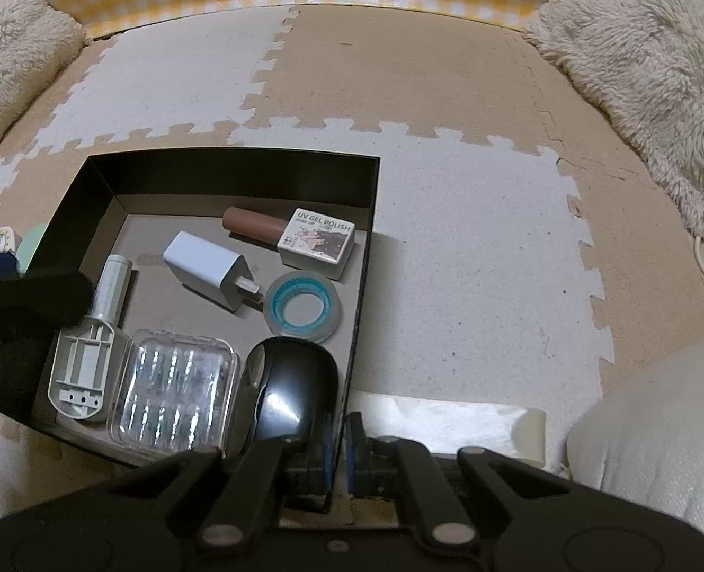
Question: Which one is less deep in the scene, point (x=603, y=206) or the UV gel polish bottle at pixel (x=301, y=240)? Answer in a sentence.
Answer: Of point (x=603, y=206) and the UV gel polish bottle at pixel (x=301, y=240), the lower depth value goes to the UV gel polish bottle at pixel (x=301, y=240).

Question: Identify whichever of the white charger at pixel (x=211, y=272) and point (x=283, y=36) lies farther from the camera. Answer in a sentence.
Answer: In terms of distance to the camera, between the white charger at pixel (x=211, y=272) and point (x=283, y=36) the larger belongs to point (x=283, y=36).

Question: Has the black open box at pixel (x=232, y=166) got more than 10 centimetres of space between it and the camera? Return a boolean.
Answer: True

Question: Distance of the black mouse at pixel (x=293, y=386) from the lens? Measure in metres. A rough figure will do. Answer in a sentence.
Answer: The camera is separated from the black mouse at pixel (x=293, y=386) by 0.18 metres.

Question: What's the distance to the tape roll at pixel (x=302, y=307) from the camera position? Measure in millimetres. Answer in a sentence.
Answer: The camera sees the tape roll at pixel (x=302, y=307) at a depth of 233 millimetres.

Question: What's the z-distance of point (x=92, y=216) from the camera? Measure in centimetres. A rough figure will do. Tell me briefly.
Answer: Point (x=92, y=216) has a depth from the camera of 23 centimetres.

